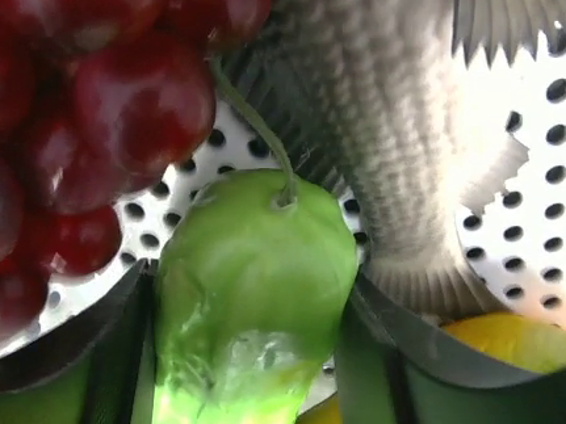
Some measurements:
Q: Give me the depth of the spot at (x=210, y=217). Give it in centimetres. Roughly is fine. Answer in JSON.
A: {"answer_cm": 11}
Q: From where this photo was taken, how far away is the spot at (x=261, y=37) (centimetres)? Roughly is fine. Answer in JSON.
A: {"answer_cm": 8}
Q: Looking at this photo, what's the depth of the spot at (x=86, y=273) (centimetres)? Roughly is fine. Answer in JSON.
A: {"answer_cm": 10}
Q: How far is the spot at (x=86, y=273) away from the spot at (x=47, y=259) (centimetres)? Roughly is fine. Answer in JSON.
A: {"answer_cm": 1}
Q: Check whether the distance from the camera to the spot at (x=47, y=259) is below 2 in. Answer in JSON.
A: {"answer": false}
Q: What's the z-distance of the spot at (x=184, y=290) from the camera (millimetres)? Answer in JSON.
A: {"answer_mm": 107}
